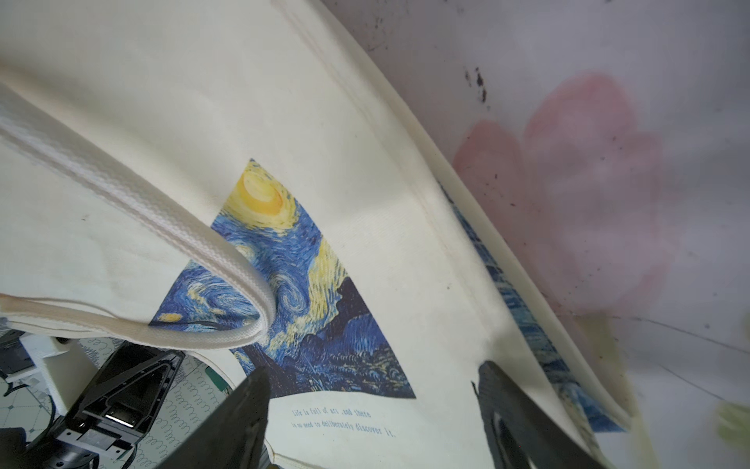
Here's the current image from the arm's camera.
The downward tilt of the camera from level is 46 deg.
